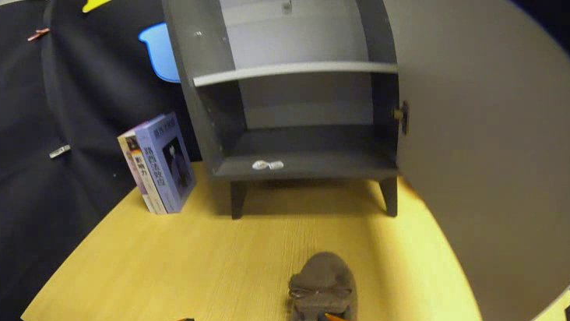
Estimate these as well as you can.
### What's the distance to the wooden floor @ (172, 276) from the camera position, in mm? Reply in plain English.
The camera is separated from the wooden floor @ (172, 276) by 381 mm.

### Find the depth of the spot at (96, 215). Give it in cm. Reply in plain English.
The z-distance from the camera to the spot at (96, 215) is 85.7 cm.

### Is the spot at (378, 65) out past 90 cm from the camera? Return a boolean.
False

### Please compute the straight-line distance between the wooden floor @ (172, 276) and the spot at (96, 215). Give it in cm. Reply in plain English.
distance from the wooden floor @ (172, 276) to the spot at (96, 215) is roughly 78.4 cm

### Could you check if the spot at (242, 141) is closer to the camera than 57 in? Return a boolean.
True

